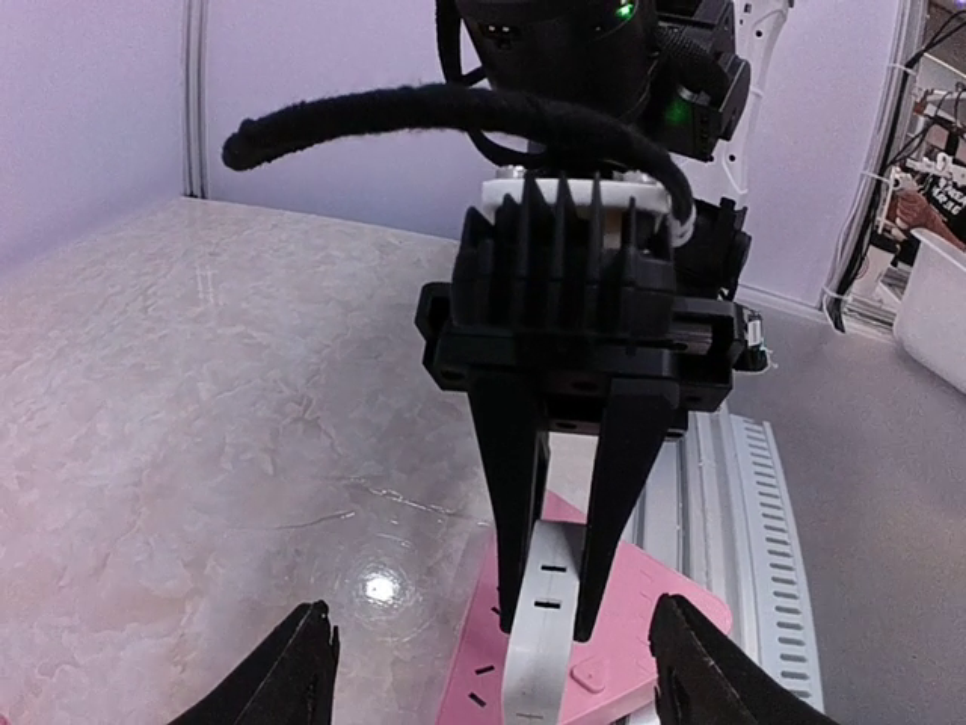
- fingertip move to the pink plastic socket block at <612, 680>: right by 4.8 centimetres / down by 9.9 centimetres / forward by 4.2 centimetres
